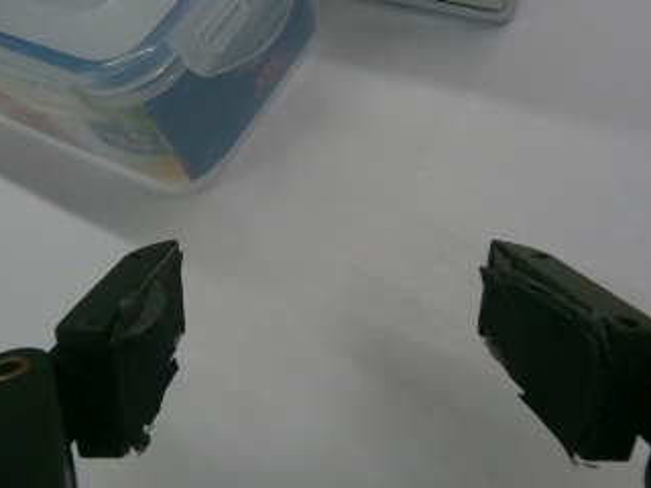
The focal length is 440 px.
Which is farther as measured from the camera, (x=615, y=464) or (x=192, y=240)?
(x=192, y=240)

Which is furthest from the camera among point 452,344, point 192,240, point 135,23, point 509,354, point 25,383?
point 192,240

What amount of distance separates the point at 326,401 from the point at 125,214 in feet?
0.36

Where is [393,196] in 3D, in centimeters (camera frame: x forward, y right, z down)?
(16.8, 2.5, -1.8)

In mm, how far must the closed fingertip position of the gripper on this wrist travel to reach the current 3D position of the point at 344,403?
50

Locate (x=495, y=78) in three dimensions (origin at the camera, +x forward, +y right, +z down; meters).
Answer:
(0.188, 0.070, -0.069)

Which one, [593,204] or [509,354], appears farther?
[593,204]

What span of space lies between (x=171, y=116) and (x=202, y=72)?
2.0cm

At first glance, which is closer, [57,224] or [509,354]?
[509,354]

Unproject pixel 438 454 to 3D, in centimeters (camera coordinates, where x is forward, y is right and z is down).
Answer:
(12.9, 3.2, 6.1)

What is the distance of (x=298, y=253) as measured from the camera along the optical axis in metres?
0.16

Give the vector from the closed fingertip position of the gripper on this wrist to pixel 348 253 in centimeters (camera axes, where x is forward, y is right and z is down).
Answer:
(4.7, 0.7, -0.3)

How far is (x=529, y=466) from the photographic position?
126 millimetres

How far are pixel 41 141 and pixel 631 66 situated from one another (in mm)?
257

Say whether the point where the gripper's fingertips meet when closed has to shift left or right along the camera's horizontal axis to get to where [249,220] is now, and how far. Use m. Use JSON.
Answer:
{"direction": "left", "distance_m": 0.030}

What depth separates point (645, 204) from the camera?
157 millimetres

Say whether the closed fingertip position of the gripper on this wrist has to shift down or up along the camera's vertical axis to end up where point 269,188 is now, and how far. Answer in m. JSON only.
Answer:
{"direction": "up", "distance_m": 0.029}

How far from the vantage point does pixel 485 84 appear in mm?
187

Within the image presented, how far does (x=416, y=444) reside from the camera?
0.429 ft

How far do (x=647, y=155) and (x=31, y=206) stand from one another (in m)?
0.24

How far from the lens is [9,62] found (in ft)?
0.42

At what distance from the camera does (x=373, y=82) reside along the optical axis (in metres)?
0.19

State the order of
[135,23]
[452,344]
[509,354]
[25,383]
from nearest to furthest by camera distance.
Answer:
[25,383] → [509,354] → [135,23] → [452,344]

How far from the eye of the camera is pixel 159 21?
12.1cm

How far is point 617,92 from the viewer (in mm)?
179
